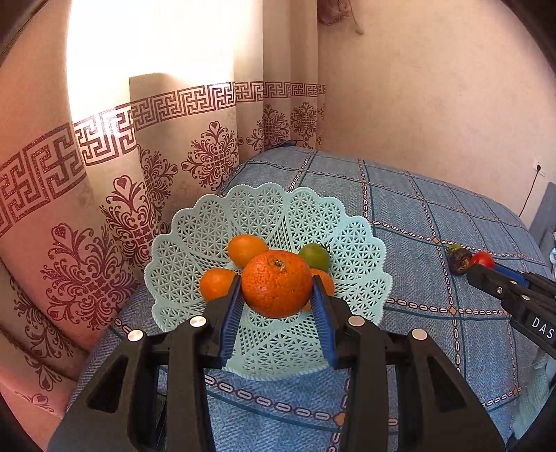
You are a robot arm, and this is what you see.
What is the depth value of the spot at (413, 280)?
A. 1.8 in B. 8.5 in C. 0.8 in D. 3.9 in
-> B. 8.5 in
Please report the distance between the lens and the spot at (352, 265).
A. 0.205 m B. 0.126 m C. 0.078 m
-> A. 0.205 m
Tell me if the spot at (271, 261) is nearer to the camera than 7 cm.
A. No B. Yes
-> A. No
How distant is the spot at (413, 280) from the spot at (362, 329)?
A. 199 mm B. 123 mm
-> A. 199 mm
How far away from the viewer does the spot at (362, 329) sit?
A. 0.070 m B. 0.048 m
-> A. 0.070 m
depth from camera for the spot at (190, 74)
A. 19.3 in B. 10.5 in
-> B. 10.5 in
